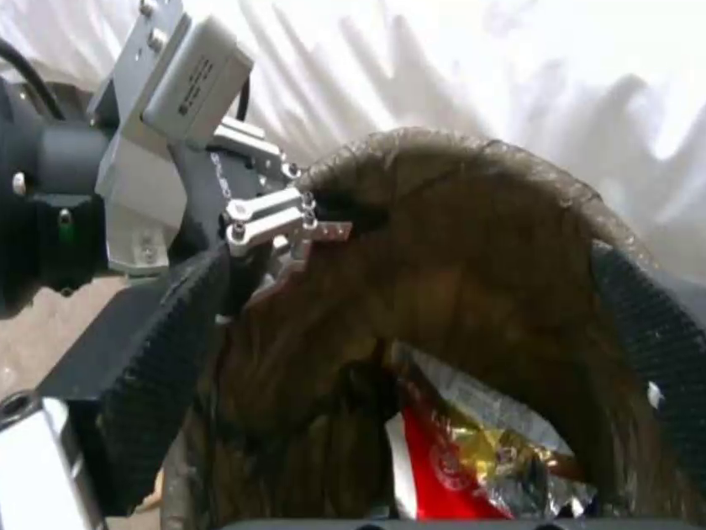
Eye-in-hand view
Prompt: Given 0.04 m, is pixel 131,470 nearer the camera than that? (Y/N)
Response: N.

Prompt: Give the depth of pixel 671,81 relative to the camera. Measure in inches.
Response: Roughly 9.5 in.

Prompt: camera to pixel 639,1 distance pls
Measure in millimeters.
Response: Roughly 247 mm.

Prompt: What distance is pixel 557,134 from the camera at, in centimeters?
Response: Roughly 29.1 cm.

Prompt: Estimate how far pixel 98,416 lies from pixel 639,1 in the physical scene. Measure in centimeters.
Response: Roughly 32.1 cm.

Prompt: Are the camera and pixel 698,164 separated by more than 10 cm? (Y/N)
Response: Y.

